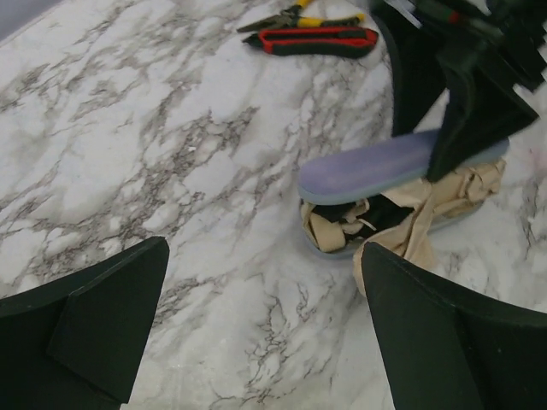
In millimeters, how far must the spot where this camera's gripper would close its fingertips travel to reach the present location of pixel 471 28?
158

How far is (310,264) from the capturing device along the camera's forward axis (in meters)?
0.321

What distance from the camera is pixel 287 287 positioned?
313 millimetres

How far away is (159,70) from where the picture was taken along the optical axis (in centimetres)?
41.1

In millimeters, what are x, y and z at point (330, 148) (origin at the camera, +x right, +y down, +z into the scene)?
(60, -67, 366)

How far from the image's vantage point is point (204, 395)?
282 mm

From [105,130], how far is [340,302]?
12.54 inches

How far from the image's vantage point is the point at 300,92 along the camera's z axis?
0.394 meters

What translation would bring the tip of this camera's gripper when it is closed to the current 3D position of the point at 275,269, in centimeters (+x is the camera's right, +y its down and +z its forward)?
(0.6, 3.9, 17.0)

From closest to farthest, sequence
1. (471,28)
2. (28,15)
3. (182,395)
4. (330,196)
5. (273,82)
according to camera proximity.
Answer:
(471,28), (330,196), (182,395), (273,82), (28,15)

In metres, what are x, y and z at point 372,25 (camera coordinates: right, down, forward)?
(0.124, -0.236, 0.425)

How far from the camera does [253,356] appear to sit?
29.2 cm

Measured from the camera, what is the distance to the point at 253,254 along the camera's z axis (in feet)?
1.067

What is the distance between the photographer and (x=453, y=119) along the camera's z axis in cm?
22.0

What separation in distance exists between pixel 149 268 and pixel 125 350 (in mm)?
31

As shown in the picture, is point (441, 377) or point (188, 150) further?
point (188, 150)

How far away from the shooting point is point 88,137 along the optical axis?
378 millimetres

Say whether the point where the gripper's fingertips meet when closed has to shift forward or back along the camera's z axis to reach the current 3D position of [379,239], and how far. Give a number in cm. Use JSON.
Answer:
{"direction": "forward", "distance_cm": 12.6}

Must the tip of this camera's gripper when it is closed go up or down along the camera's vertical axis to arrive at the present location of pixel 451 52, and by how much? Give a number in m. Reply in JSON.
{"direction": "up", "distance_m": 0.103}

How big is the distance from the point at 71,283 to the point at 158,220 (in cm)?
25.6

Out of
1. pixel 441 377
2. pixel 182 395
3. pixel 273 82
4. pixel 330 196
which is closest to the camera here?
pixel 441 377

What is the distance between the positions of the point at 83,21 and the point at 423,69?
44.4 cm

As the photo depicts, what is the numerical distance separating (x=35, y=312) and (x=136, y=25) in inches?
18.76

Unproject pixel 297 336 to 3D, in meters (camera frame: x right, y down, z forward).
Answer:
(0.020, 0.114, 0.297)

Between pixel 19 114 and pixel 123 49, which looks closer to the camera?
pixel 19 114

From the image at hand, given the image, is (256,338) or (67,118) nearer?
(256,338)

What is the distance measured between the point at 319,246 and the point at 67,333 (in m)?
0.235
